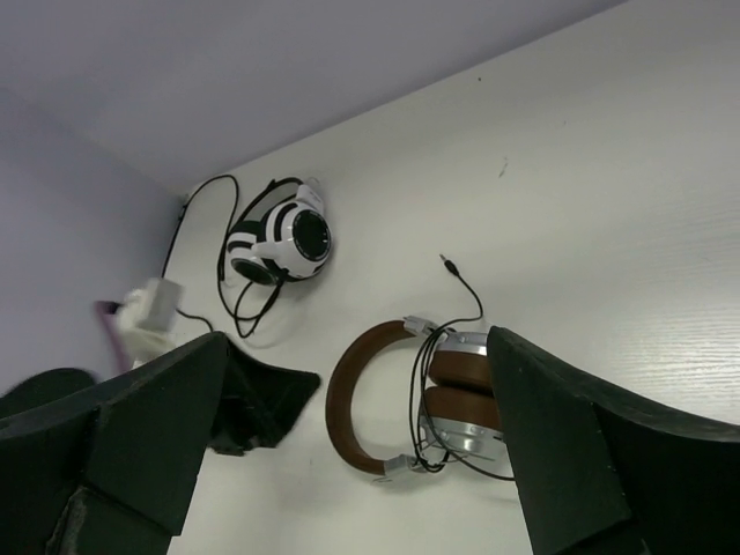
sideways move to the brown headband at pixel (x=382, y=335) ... Right by 1.7 cm.
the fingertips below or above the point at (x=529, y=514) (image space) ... Above.
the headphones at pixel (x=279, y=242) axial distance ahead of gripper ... 30.4 cm.
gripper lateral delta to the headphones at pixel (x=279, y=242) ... Left by 10.4 cm.
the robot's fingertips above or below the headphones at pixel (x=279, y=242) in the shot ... Below.
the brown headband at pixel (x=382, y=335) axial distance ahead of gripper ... 18.6 cm.
